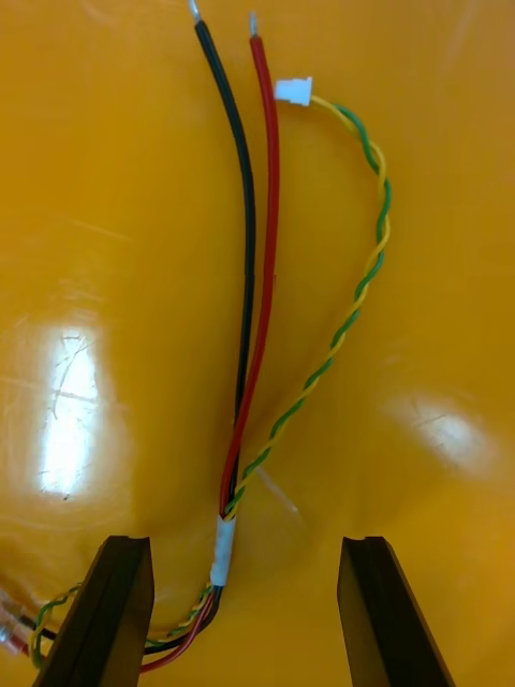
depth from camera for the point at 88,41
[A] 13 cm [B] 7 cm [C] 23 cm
[B] 7 cm
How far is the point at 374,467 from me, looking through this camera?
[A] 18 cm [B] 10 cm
[B] 10 cm
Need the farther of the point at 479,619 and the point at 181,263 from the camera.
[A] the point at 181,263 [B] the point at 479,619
[B] the point at 479,619
